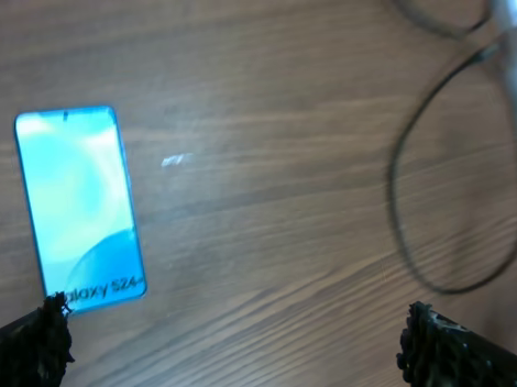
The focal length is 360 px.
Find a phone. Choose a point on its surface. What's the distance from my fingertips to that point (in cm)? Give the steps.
Where the fingertips would meet: pixel (237, 325), depth ≈ 9.5 cm
Phone: pixel (69, 142), depth ≈ 27.8 cm
Forward = object depth - fingertip depth = 27.8 - 9.5 = 18.3 cm
Right of the fingertips ≈ -13.3 cm
Down from the fingertips ≈ -7.8 cm
Total distance = sqrt(forward^2 + right^2 + down^2) = sqrt(18.3^2 + (-13.3)^2 + (-7.8)^2) = 23.9 cm
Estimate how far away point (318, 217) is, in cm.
35.3
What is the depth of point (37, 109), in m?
0.279
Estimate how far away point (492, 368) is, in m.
0.066
